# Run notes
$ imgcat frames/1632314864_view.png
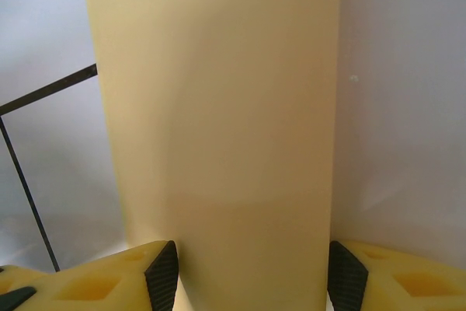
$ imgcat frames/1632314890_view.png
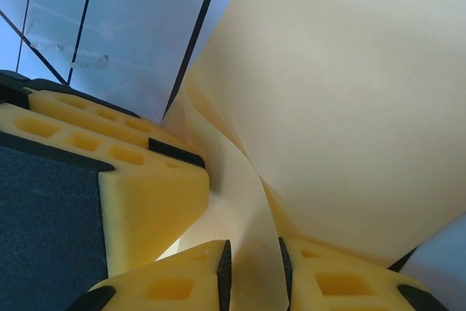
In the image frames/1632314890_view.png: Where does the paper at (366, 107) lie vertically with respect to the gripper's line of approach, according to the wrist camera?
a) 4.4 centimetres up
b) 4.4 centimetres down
a

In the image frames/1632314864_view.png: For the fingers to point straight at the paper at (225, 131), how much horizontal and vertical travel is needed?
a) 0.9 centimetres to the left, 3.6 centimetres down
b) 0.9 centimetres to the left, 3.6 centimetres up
b

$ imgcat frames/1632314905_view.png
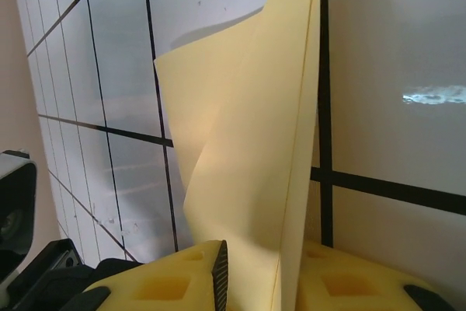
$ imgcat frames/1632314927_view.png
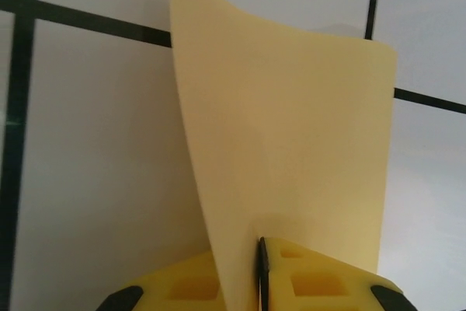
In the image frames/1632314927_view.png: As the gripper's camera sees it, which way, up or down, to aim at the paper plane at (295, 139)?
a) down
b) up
b

